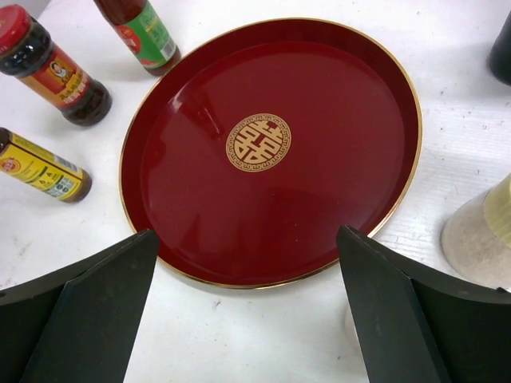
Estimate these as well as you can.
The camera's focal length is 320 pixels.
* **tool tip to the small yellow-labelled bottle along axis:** 141 mm
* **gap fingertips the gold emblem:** 191 mm
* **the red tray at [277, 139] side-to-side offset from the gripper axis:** 27 mm to the right
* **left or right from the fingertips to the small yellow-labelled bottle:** left
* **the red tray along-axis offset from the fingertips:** 168 mm
